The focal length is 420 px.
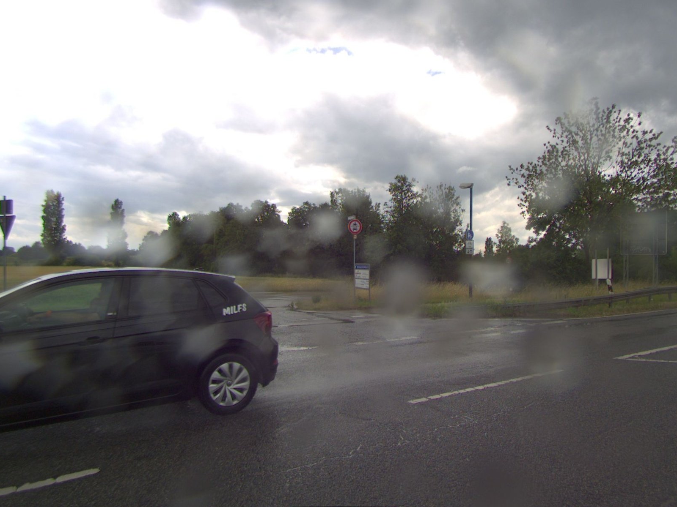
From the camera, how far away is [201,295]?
17.7ft

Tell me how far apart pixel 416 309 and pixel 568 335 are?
5.42 m

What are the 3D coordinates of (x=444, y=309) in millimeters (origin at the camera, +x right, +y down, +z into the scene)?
(3396, 1744, 13404)

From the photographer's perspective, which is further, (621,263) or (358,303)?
(621,263)

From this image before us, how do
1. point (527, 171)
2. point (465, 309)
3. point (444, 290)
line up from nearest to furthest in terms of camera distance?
point (465, 309) → point (444, 290) → point (527, 171)

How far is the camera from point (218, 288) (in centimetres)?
449

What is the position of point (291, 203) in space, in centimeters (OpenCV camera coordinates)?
(-683, -691, 6050)

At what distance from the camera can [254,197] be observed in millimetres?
63859

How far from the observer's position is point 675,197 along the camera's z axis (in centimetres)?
3300

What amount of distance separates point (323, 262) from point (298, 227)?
383 inches

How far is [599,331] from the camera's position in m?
9.00

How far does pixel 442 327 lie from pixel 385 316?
8.38ft

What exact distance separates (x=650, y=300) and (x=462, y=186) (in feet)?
28.2

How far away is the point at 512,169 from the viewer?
29.6m

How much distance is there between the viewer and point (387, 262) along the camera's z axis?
1736 inches

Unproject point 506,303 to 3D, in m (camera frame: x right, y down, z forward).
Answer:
(5.53, 1.57, 13.70)

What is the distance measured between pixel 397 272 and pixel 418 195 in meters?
9.00

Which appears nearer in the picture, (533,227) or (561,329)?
(561,329)

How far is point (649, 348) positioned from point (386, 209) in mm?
34311

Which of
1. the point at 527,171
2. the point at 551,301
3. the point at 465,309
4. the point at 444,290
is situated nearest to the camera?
the point at 465,309

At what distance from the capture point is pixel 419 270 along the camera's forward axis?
40.5 m

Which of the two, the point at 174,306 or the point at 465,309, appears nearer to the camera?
the point at 174,306

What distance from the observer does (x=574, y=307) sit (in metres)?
14.1
